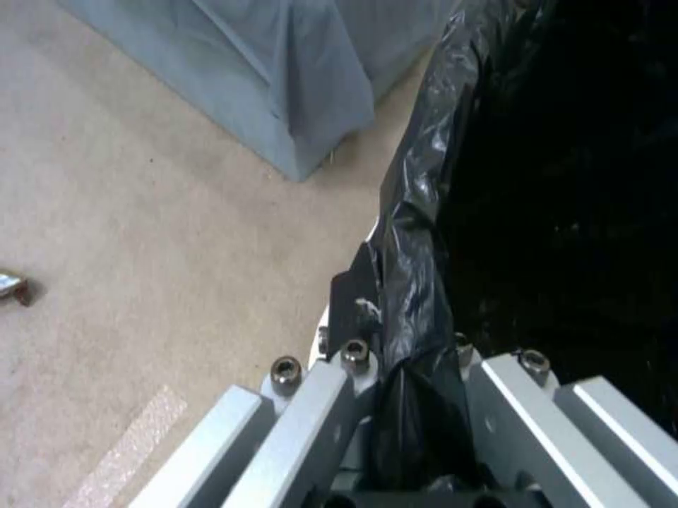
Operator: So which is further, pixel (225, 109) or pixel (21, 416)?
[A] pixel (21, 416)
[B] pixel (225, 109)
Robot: [B]
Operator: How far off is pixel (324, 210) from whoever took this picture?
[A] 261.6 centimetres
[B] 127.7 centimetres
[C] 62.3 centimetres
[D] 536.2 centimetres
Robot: [C]
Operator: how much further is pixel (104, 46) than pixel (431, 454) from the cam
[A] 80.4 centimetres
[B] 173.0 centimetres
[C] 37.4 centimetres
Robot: [A]
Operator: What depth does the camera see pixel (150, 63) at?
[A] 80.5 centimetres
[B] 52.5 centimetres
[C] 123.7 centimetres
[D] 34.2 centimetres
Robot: [A]
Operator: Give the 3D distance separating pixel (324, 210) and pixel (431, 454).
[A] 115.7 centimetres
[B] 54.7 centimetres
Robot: [B]
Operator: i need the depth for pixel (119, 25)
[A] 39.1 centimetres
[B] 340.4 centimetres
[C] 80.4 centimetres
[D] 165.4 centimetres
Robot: [C]
